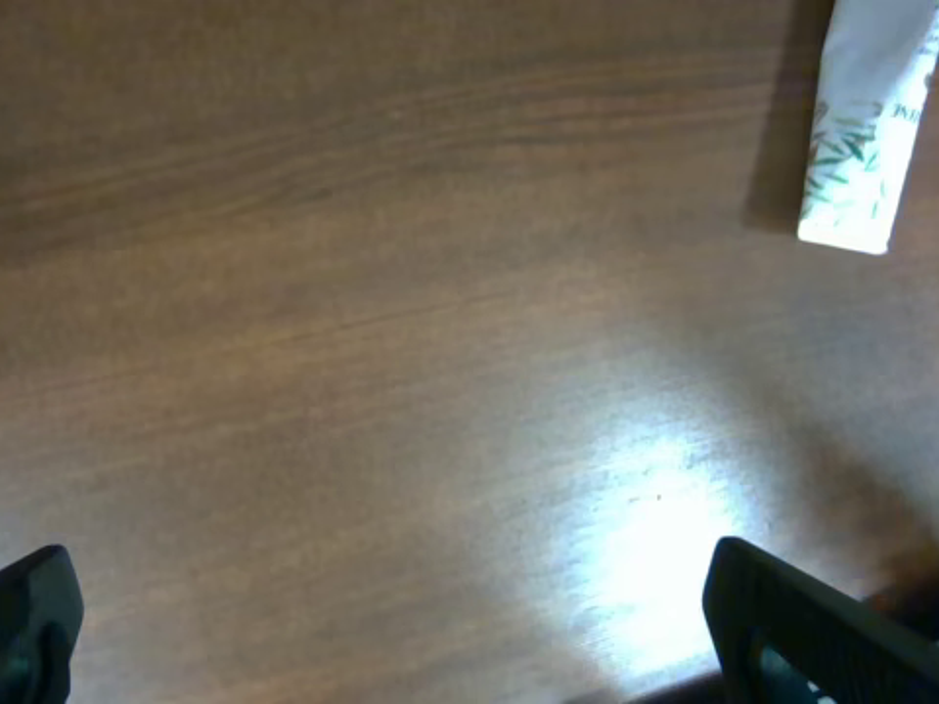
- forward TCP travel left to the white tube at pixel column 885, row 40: 324 mm.
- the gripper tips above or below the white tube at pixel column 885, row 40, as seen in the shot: Below.
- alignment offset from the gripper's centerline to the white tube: 273 mm to the right and 75 mm up.
